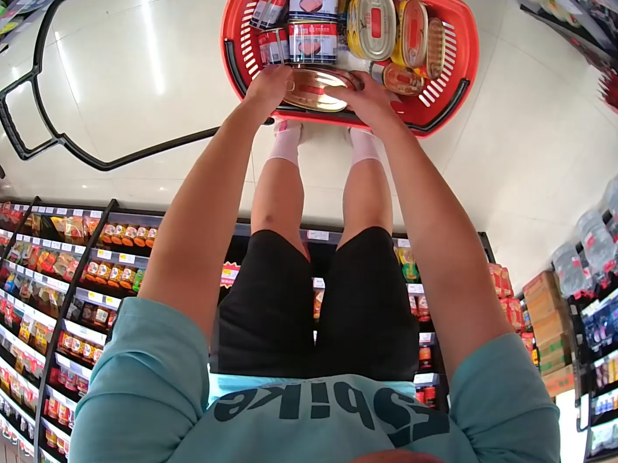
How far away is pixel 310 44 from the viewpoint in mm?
417

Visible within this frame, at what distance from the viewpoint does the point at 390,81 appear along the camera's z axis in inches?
18.72

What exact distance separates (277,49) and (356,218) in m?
0.403

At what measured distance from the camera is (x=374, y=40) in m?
0.370

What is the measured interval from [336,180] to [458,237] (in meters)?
0.772

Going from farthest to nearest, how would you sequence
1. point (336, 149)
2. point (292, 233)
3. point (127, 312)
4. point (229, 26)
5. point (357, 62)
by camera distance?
point (336, 149)
point (292, 233)
point (357, 62)
point (229, 26)
point (127, 312)

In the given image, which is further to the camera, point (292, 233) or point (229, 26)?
point (292, 233)

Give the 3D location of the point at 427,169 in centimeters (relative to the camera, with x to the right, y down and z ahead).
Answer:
(16.4, -8.4, 33.7)

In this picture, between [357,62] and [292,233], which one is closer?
[357,62]

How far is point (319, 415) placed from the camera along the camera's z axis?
18.9 centimetres

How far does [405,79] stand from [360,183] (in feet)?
0.937

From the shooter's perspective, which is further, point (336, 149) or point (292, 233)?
point (336, 149)

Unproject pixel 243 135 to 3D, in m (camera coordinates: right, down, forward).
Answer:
(-0.090, -0.134, 0.352)

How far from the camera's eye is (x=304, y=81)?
1.414 feet

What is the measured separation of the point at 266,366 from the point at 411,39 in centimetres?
64.6

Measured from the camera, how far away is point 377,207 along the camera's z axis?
610 mm

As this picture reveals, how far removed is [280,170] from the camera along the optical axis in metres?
0.666

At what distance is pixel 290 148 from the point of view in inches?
28.80

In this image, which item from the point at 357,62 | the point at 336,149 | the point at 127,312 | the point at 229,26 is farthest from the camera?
the point at 336,149

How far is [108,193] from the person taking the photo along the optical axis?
1172 mm

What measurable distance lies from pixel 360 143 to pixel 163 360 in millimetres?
742

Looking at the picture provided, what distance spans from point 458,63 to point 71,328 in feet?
5.446

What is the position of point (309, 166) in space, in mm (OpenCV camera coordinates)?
(2, -254, 1035)
